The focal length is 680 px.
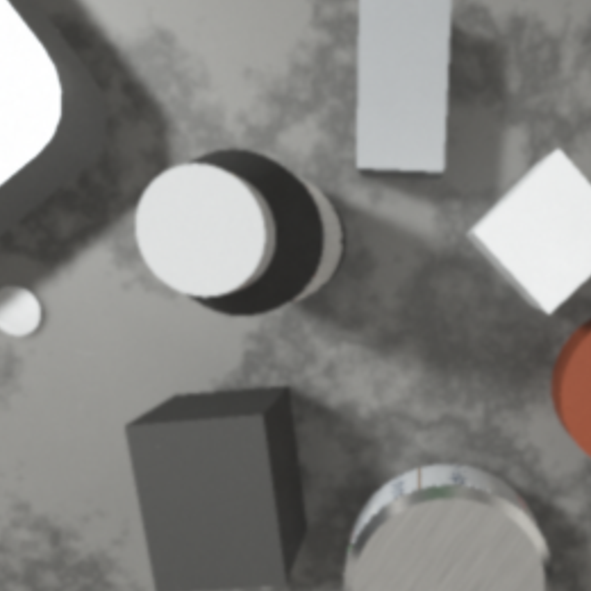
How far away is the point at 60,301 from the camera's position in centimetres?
30.3

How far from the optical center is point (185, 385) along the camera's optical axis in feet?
0.973

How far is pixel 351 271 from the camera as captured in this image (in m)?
0.282

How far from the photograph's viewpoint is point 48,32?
0.918 feet

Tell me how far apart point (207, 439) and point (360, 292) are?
8.7 centimetres

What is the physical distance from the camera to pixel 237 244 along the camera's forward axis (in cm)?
16.9

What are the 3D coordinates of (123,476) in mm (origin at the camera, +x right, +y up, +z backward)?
(-74, -79, -304)

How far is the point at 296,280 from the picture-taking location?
199mm

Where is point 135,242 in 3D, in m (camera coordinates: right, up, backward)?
(-0.062, 0.020, -0.296)

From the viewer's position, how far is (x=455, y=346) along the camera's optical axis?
27.7 cm

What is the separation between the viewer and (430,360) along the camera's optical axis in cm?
27.9
